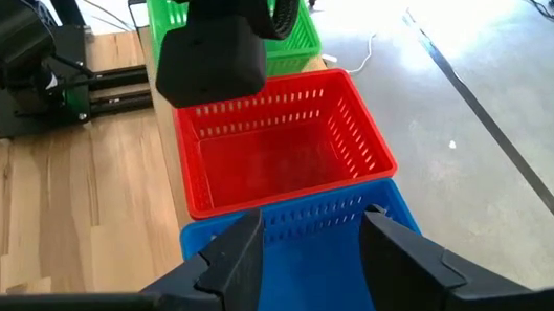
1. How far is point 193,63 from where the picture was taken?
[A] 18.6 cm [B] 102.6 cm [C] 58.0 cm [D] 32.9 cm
[A]
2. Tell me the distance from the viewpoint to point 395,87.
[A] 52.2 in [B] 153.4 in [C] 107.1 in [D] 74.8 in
[D]
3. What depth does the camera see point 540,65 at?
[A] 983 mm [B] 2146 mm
[B]
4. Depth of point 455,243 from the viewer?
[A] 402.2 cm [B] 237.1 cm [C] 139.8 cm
[C]
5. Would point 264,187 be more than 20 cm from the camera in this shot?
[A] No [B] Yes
[B]
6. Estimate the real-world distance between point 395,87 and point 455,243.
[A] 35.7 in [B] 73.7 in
[A]
